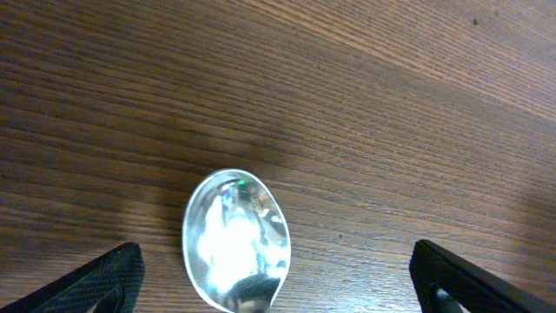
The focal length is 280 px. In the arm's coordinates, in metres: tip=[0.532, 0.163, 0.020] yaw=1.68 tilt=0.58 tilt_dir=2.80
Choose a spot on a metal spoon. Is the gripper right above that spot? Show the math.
Metal spoon: pixel (236, 235)
Going straight down, the gripper lands at: (264, 245)
Gap right in the picture ≈ -0.012 m
Gap up in the picture ≈ 0.004 m
Picture right, in the arm's axes = (cos(yaw), sin(yaw)) = (cos(1.68), sin(1.68)) = (-0.109, 0.994)
Picture up, in the arm's axes = (-sin(yaw), cos(yaw)) = (-0.994, -0.109)
Move = gap right · picture right + gap up · picture up = -0.012 · (-0.109, 0.994) + 0.004 · (-0.994, -0.109) = (-0.003, -0.012) m
New position = tip + move = (0.532, 0.163) + (-0.003, -0.012) = (0.529, 0.151) m
Length of the move = √((-0.003)² + (-0.012)²) = 0.012 m
Lined up (within 0.02 m)? 0.012 < 0.02, so yes
